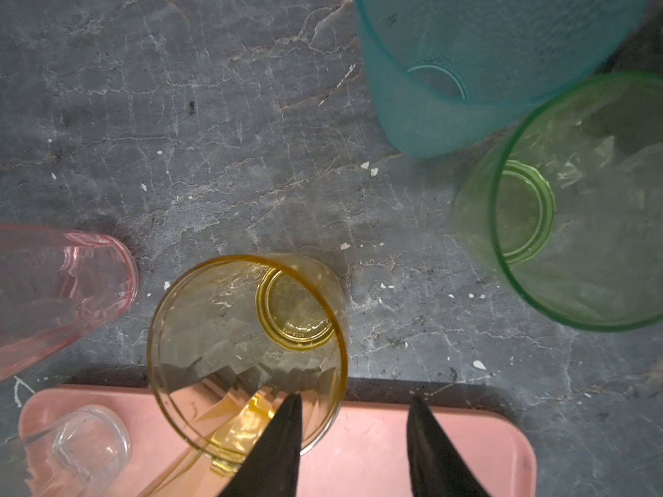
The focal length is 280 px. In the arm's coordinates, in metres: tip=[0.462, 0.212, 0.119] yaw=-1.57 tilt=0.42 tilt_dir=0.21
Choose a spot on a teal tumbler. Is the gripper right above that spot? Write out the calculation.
Teal tumbler: pixel (452, 69)
Where the gripper would land: (364, 315)
Error right in the picture ≈ 0.057 m
Error up in the picture ≈ 0.153 m
Picture right, in the arm's axes = (cos(yaw), sin(yaw)) = (cos(-1.57), sin(-1.57)) = (0.001, -1.000)
Picture up, in the arm's axes = (-sin(yaw), cos(yaw)) = (1.000, 0.001)
Move = error right × picture right + error up × picture up = 0.057 × (0.001, -1.000) + 0.153 × (1.000, 0.001) = (0.153, -0.057) m
New position = tip + move = (0.462, 0.212) + (0.153, -0.057) = (0.615, 0.155) m
Distance to move = √(0.153² + (-0.057)²) = 0.163 m
Lined up (within 0.02 m)? 0.163 ≥ 0.02, so no
